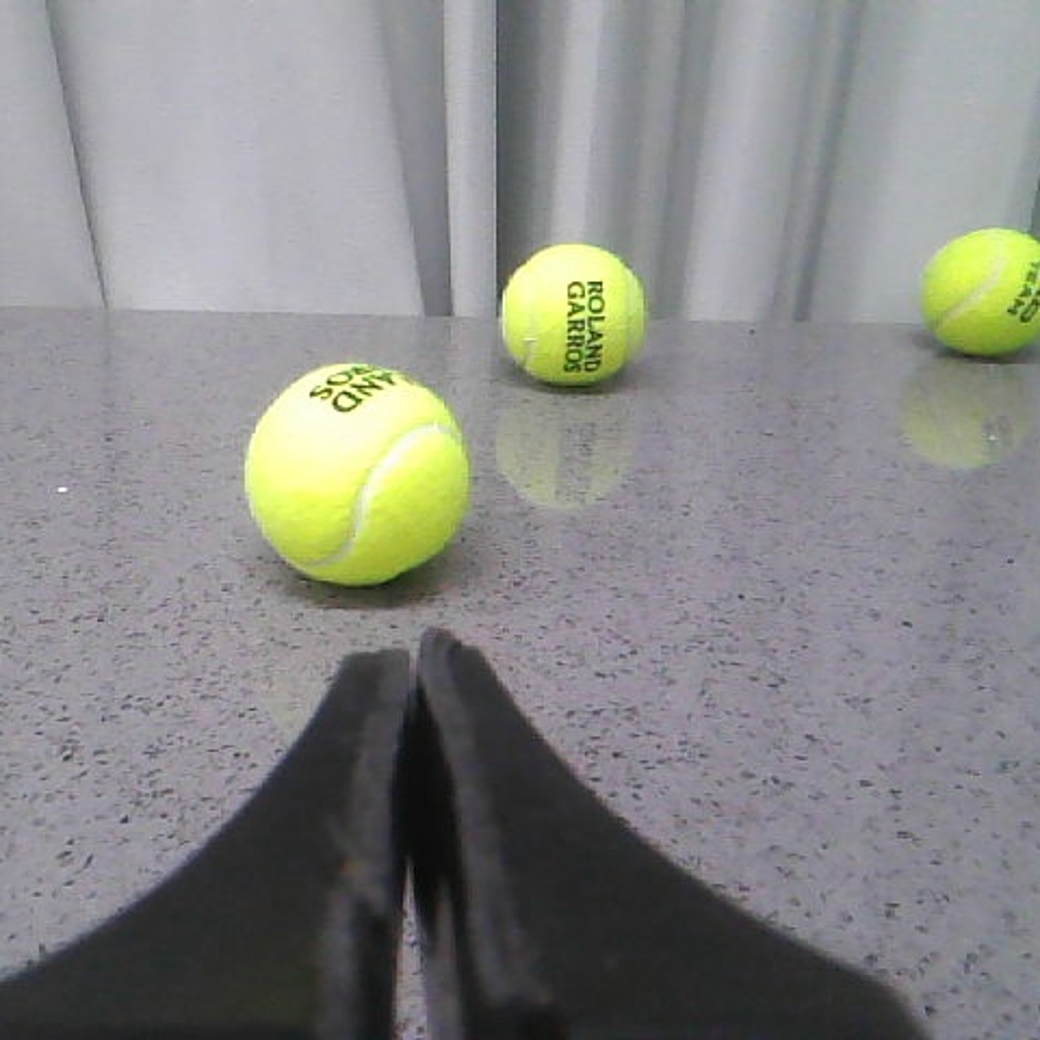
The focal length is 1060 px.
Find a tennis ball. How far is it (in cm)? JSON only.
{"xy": [358, 471], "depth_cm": 29.5}
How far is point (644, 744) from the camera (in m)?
0.258
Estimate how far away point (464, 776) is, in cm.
8.8
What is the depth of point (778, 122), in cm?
60.3
